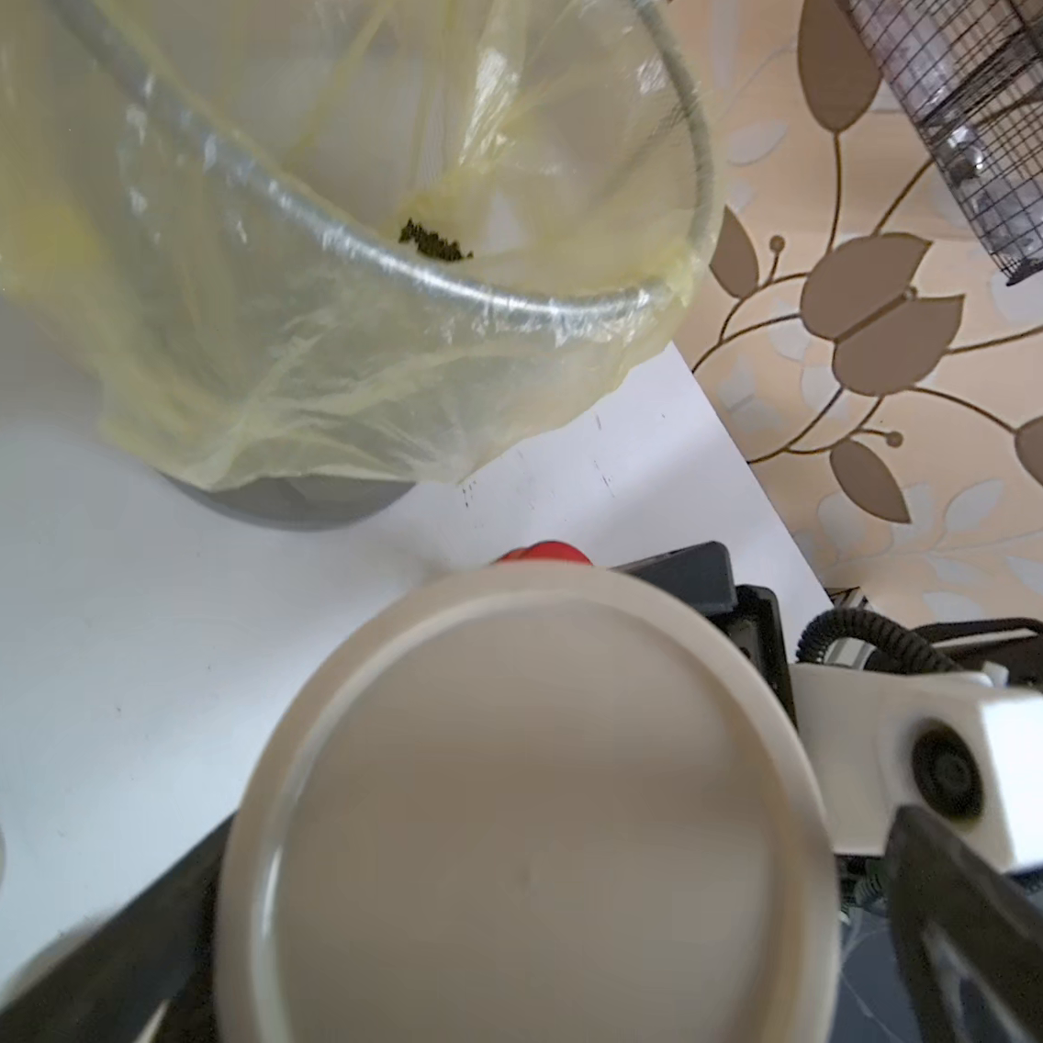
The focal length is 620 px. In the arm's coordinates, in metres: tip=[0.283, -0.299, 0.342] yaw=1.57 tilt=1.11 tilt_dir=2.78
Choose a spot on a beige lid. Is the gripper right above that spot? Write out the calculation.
Beige lid: pixel (521, 818)
Where the gripper would land: (235, 867)
Gap right in the image ≈ -0.016 m (measured parallel to the ground, though from here the point appears right of the landing spot)
Gap up in the image ≈ 0.002 m
Image right, in the arm's axes = (cos(yaw), sin(yaw)) = (cos(1.57), sin(1.57)) = (0.001, 1.000)
Image up, in the arm's axes = (-sin(yaw), cos(yaw)) = (-1.000, 0.001)
Move = gap right × image right + gap up × image up = -0.016 × (0.001, 1.000) + 0.002 × (-1.000, 0.001) = (-0.002, -0.016) m
Target = tip + move = (0.283, -0.299) + (-0.002, -0.016) = (0.281, -0.315) m
Distance to move = √((-0.002)² + (-0.016)²) = 0.016 m
Lined up (within 0.02 m)? 0.016 < 0.02, so yes
